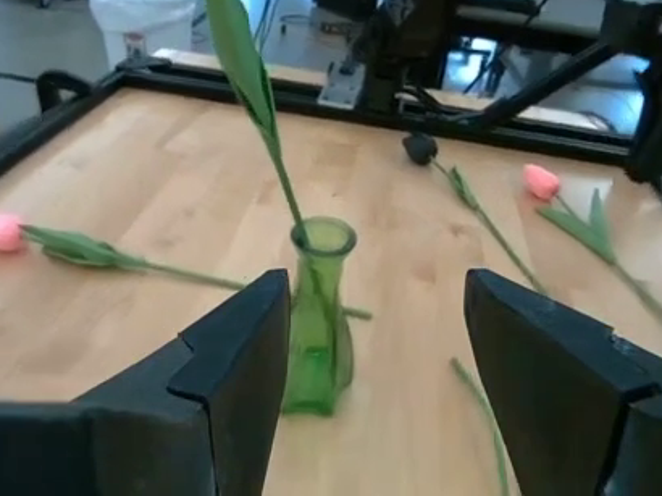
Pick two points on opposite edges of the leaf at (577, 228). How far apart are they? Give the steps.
Real size: about 8.9 cm
Endpoints: (546, 206), (614, 255)
Apparent size = sqrt((614 - 546)^2 + (255 - 206)^2) = 84 px
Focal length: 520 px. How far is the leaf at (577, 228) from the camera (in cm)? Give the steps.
Distance = focal length * real size / apparent size = 520 * 8.9 / 84 = 55.1 cm
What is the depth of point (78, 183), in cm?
53.5
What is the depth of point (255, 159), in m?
0.62
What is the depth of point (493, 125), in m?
0.71
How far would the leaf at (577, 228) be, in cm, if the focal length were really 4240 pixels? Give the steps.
Distance = focal length * real size / apparent size = 4240 * 8.9 / 84 = 449.2 cm
